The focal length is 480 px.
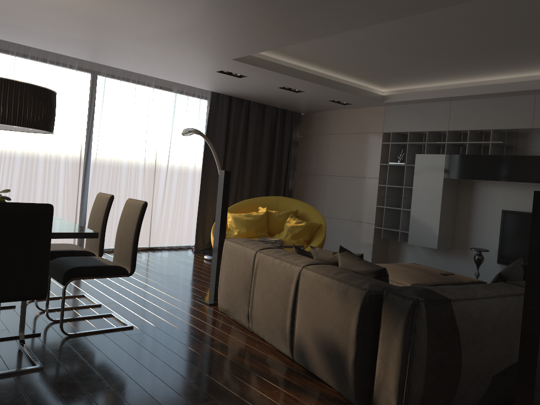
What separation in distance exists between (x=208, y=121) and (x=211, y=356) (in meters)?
4.99

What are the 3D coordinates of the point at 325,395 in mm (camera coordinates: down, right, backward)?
(1111, 320, -2790)

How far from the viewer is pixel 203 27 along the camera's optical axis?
14.2 feet

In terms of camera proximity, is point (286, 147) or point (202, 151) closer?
point (202, 151)

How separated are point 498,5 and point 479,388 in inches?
108

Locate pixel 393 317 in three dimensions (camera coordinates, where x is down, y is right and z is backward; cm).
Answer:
(59, 63, -244)

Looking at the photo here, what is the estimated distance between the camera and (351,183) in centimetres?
765

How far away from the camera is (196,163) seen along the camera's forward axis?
8.08 metres

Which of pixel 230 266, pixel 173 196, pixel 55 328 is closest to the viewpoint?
pixel 55 328

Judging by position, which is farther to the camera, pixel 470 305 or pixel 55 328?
pixel 55 328

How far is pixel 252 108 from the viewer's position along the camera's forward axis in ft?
26.9

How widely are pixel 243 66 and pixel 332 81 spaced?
1288 mm

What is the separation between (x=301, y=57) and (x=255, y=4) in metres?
2.12

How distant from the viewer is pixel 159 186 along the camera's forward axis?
25.1 ft

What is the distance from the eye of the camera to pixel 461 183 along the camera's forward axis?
650cm

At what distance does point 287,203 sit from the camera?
22.8ft

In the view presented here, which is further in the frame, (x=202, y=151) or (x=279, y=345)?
(x=202, y=151)

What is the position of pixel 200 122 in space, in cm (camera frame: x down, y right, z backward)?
(-131, -113, -804)

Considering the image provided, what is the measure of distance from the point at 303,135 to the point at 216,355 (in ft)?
19.9

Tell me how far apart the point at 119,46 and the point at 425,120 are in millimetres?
3992

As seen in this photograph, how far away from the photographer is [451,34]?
4.26 m

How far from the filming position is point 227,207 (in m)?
4.73

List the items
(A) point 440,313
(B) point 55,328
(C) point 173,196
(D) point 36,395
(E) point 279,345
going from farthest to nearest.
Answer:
1. (C) point 173,196
2. (B) point 55,328
3. (E) point 279,345
4. (D) point 36,395
5. (A) point 440,313
